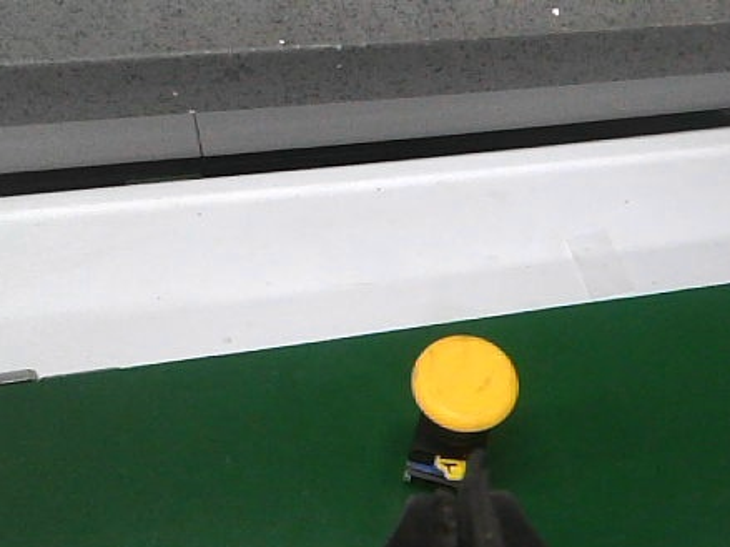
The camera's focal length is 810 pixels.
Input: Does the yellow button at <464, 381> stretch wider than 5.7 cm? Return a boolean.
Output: False
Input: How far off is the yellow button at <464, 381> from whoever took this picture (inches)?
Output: 11.8 in.
